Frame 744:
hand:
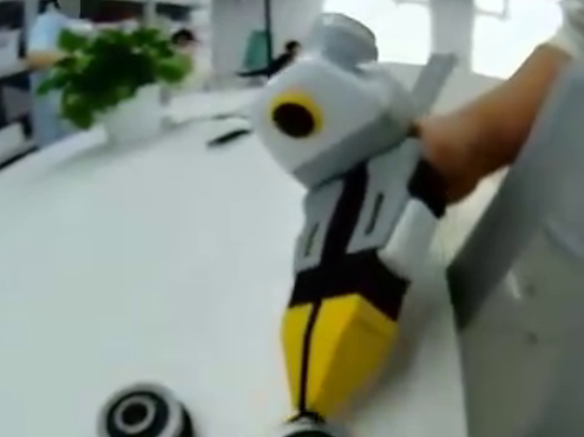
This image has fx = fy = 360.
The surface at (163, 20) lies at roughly 345 cm from the camera.
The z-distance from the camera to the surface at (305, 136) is 18 cm.
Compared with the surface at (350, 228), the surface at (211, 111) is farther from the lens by 86 cm.
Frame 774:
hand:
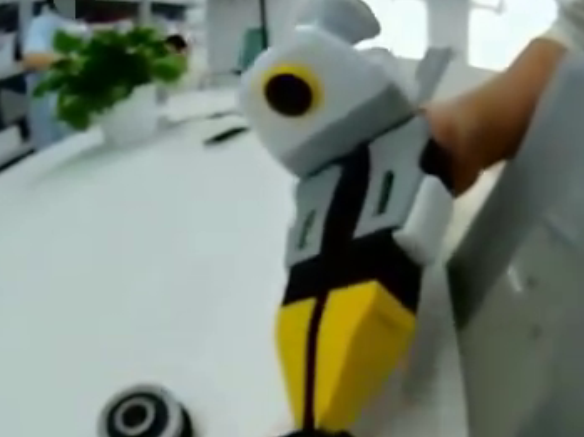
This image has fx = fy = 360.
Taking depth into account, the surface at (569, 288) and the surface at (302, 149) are 16 cm apart.
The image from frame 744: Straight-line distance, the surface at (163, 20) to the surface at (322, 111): 425 cm.
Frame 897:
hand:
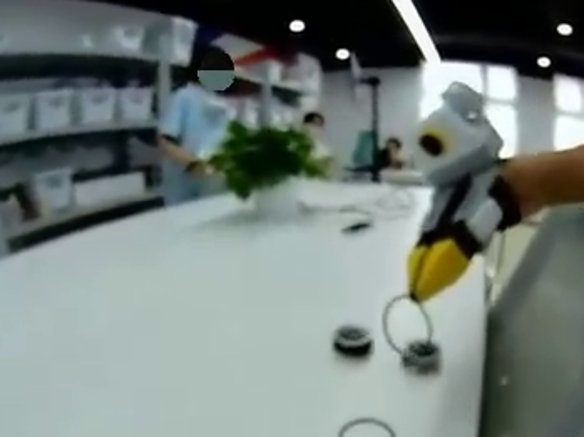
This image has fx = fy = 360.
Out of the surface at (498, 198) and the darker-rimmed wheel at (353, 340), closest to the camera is the surface at (498, 198).
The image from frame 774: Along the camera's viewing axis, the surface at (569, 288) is 14 cm out.
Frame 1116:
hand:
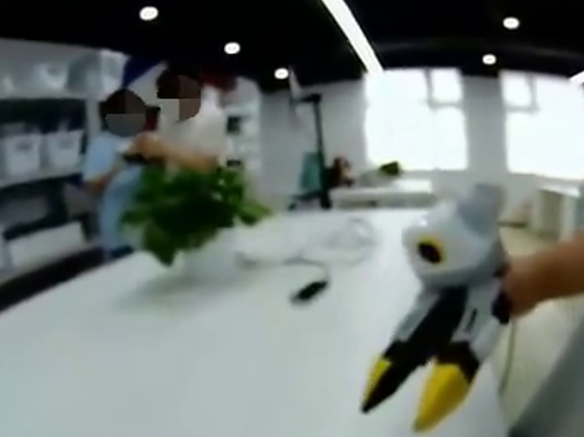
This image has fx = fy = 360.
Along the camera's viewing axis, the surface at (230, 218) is 82 cm out.
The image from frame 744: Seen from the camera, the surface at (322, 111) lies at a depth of 17 cm.
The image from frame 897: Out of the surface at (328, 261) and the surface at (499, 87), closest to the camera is the surface at (328, 261).
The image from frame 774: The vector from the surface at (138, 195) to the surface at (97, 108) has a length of 39 cm.
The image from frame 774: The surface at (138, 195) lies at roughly 42 cm from the camera.
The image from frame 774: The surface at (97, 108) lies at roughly 66 cm from the camera.
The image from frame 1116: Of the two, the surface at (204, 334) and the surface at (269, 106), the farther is the surface at (269, 106).
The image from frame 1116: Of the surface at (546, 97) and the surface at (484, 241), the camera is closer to the surface at (484, 241).
